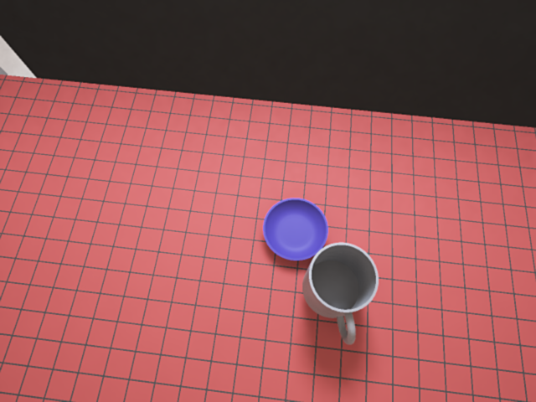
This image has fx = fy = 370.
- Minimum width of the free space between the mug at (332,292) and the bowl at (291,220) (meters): 0.008
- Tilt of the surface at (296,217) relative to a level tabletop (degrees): 2
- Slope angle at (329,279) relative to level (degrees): 0
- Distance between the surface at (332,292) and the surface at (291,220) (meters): 0.124
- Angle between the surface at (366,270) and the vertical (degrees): 0
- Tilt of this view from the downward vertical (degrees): 21
